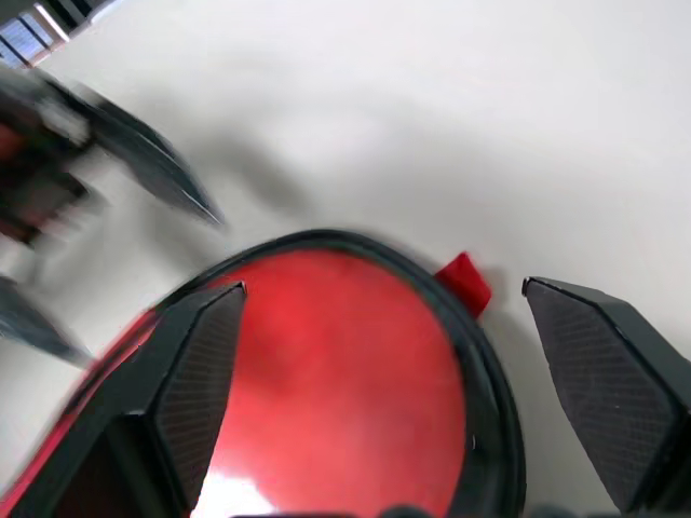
**Along the viewing direction, how far away is the spot at (x=150, y=351)?
A) 9.7 centimetres
B) 19.8 centimetres
C) 6.8 centimetres
D) 13.8 centimetres**
C)

**how far away is the spot at (x=673, y=455) from the camera in this shot
A) 16.7 centimetres
B) 10.0 centimetres
C) 6.0 centimetres**
C)

**Does the camera see the spot at (x=312, y=166) from a shorter distance than the spot at (x=31, y=177)?
A) Yes
B) No**
B)

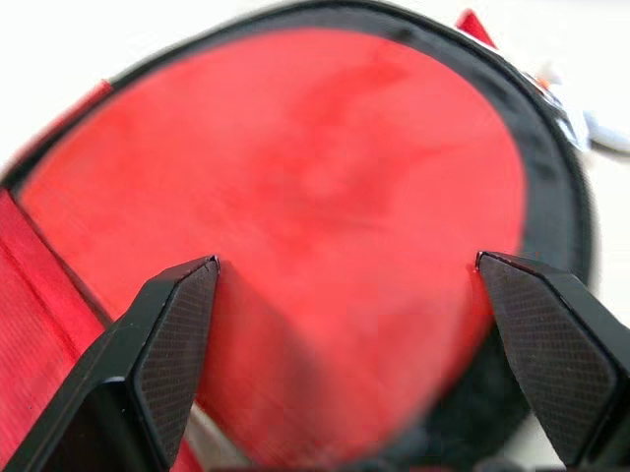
**Along the viewing direction, how far away is the spot at (x=42, y=253)?
A) 2.8 centimetres
B) 7.3 centimetres
C) 4.5 centimetres
D) 11.9 centimetres**
D)

**how far away is the spot at (x=172, y=403) from the camera in this shot
A) 6.8 centimetres
B) 3.6 centimetres**
A)

**Does the camera see the spot at (x=110, y=291) from a shorter distance than the spot at (x=118, y=122)?
A) No
B) Yes**
B)

